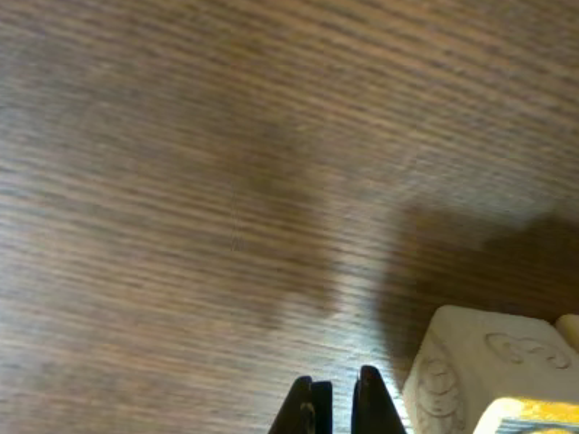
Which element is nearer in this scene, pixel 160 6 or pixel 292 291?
pixel 160 6

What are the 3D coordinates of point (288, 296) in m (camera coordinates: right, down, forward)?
(0.000, 0.018, 0.104)

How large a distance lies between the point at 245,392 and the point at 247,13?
84 mm

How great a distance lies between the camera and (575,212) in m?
0.10

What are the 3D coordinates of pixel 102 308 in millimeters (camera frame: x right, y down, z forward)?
(-40, 20, 104)

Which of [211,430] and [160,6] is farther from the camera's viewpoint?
[211,430]

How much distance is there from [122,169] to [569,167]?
0.09 meters

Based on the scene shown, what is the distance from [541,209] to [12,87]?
0.349 ft

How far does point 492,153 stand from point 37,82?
87mm

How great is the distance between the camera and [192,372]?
111 millimetres

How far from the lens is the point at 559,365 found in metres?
0.09

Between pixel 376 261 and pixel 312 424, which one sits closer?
pixel 312 424

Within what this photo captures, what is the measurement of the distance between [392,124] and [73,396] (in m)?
0.10

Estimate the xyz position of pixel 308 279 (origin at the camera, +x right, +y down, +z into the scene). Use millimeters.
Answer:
(4, 14, 103)

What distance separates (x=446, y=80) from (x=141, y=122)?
5.8cm

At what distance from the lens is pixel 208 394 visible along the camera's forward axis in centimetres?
11.4

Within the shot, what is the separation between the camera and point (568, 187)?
0.319ft

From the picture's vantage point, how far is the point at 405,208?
0.321 ft

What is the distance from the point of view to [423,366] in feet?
0.35

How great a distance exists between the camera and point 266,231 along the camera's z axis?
9.9 centimetres

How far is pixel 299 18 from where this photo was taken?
84 mm
